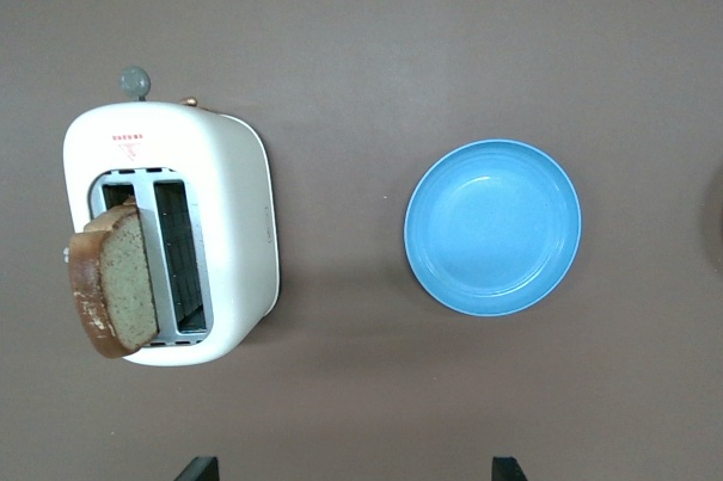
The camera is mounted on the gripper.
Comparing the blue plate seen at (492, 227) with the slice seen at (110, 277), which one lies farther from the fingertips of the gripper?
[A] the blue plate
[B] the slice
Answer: A
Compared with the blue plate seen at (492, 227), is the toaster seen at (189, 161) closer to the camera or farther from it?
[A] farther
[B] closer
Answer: B
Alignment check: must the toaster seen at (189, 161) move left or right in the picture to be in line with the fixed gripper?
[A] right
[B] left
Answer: A
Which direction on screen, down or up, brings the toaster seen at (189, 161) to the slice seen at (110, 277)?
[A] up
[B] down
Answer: B
